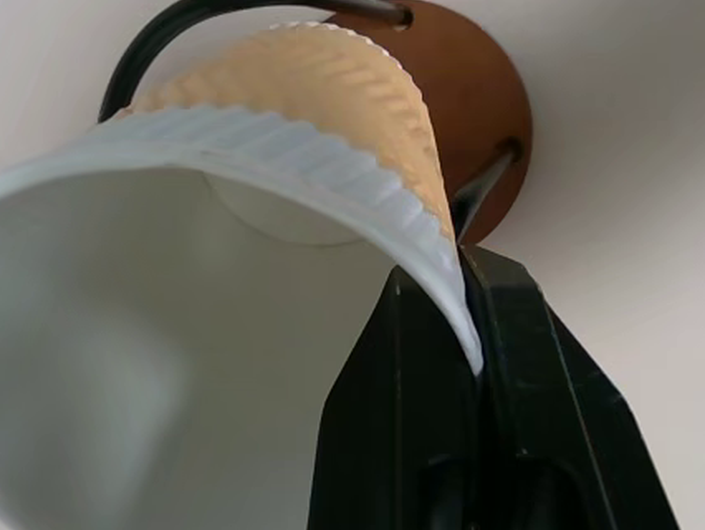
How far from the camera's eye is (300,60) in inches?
3.78

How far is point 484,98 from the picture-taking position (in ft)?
0.804

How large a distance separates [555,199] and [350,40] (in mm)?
165

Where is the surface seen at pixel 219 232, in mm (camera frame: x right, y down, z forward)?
(-27, -7, 135)

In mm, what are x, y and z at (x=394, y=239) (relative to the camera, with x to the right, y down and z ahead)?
(4, -3, 64)

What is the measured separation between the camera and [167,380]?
10.6cm

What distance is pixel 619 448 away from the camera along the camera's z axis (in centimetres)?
6.0

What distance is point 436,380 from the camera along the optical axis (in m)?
0.064

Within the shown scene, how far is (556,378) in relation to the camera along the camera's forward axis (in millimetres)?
63

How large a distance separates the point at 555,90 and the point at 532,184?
3.8 centimetres

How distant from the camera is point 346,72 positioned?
99mm

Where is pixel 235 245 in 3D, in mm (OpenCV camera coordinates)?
(-24, -4, 137)

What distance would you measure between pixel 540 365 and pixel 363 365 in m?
0.017

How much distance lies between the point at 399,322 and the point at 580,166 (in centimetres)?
20.4

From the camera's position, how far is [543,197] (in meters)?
0.257

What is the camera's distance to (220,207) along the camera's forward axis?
0.138 metres

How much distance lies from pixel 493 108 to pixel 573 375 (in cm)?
19.7

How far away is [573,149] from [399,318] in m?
0.202
